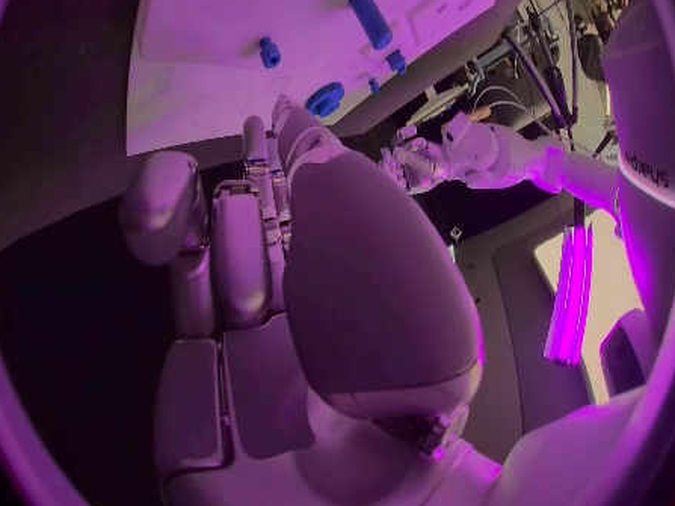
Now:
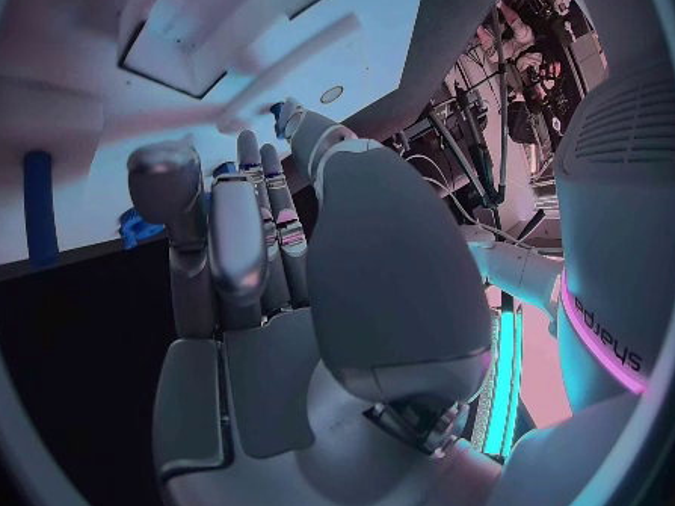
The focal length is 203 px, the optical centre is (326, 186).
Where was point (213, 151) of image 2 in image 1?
[397, 38]
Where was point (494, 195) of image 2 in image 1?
[568, 116]
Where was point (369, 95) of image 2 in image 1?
[475, 12]
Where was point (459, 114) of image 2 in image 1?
[533, 38]
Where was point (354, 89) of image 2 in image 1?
[471, 5]
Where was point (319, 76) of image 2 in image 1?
out of view
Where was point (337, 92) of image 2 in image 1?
[465, 6]
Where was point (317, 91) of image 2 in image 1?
[459, 3]
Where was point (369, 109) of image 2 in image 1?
[471, 24]
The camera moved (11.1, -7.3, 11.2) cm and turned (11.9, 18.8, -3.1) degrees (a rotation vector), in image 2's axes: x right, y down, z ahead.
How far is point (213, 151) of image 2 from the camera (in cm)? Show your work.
In image 1: (397, 38)
Lens distortion: too large to triangulate
Estimated depth ≈ 15.7 cm
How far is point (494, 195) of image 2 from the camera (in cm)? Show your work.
In image 1: (568, 116)
Lens distortion: too large to triangulate
Estimated depth ≈ 57.5 cm
